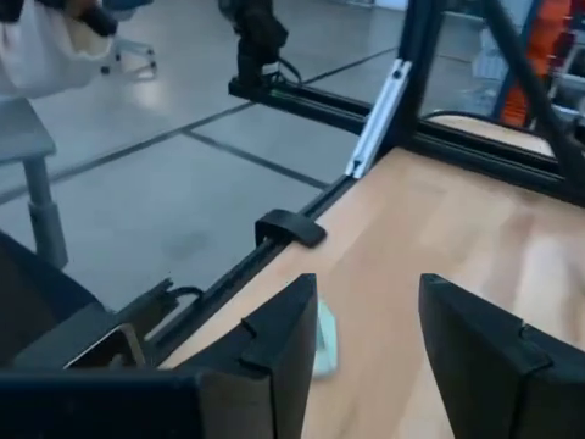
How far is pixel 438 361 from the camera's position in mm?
89

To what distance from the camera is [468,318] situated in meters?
0.074

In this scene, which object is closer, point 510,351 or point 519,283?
point 510,351

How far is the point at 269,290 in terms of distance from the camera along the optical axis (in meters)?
0.295

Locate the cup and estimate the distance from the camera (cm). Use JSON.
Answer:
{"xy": [326, 342], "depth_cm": 25.3}

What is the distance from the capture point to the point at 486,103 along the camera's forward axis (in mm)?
2361

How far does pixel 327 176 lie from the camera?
2.083m

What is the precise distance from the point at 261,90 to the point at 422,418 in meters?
0.491

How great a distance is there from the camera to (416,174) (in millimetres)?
452

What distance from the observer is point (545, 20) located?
1.857m

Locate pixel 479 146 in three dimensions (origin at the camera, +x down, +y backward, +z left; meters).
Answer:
(-0.094, -0.491, -0.243)

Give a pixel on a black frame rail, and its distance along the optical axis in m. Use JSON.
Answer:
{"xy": [234, 270], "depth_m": 0.312}

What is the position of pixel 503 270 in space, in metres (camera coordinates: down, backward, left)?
(0.044, -0.324, -0.183)

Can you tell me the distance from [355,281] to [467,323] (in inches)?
9.28

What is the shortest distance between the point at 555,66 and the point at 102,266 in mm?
2220

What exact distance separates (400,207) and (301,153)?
1923 mm

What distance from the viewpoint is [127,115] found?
8.552ft

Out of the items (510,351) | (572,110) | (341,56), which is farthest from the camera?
(341,56)

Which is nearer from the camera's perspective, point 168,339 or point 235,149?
point 168,339
